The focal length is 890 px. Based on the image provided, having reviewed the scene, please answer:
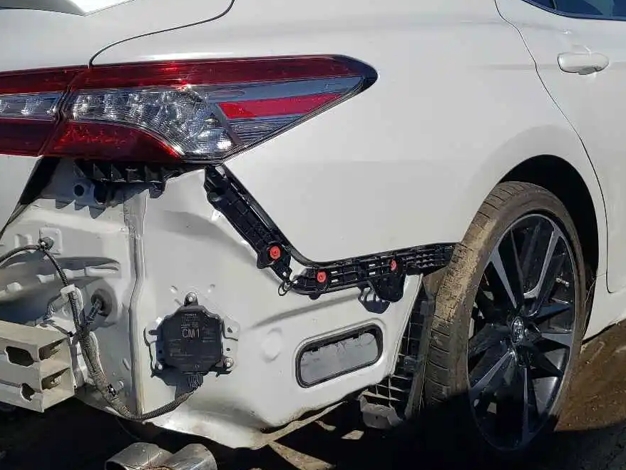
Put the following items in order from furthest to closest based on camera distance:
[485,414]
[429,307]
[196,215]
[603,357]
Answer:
[603,357], [485,414], [429,307], [196,215]

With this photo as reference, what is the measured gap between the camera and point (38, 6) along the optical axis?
1.88m

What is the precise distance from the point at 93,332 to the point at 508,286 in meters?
1.28

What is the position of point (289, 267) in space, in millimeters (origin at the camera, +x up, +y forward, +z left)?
(-68, 1845, 50)

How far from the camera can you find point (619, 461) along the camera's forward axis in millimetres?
2817

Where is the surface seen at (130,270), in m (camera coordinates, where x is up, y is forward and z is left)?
(-0.07, 1.79, 0.37)

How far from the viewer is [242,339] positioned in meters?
1.82

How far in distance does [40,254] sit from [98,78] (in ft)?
1.30

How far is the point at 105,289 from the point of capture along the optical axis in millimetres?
1818

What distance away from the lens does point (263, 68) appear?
6.00 ft

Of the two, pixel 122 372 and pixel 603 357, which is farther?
pixel 603 357

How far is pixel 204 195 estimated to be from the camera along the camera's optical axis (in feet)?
5.74

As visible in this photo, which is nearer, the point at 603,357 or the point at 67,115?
the point at 67,115

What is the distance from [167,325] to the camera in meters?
1.79

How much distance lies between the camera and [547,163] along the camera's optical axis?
259cm

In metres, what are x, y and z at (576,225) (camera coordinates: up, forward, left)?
(0.03, 2.87, -0.84)

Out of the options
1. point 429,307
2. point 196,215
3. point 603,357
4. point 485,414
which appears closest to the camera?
point 196,215

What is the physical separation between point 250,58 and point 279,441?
1565 mm

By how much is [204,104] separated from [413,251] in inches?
24.7

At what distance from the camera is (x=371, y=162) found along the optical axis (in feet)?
6.39

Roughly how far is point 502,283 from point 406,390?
555mm

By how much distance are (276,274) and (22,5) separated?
0.80 metres

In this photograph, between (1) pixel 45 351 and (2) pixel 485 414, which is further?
(2) pixel 485 414
